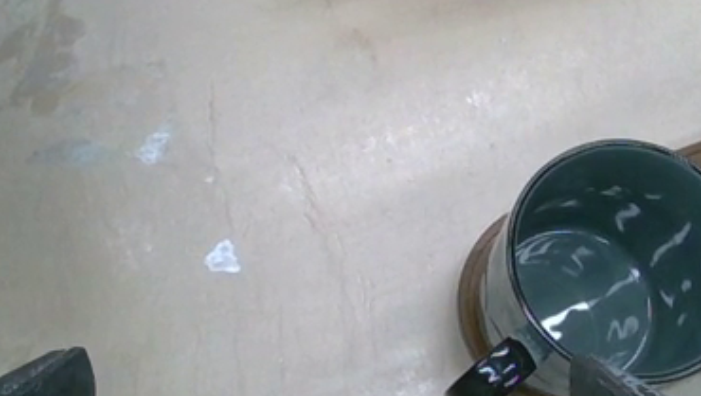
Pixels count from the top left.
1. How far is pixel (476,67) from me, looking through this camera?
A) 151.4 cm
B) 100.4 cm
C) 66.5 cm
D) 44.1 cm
D
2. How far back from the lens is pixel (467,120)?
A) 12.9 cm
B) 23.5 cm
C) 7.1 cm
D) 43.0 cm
D
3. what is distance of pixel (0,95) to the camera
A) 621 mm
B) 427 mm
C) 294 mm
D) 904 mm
B
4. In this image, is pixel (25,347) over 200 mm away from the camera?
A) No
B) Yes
B
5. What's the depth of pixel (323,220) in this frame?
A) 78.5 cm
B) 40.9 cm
B
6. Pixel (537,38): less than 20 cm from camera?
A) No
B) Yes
A
